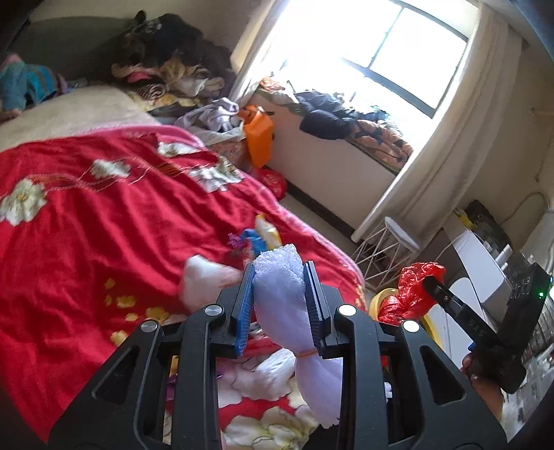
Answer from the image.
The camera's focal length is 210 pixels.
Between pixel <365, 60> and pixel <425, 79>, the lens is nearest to pixel <425, 79>.
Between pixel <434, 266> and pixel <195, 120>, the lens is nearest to pixel <434, 266>.
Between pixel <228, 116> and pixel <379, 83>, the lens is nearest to pixel <228, 116>.
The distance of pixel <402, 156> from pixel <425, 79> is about 123cm.
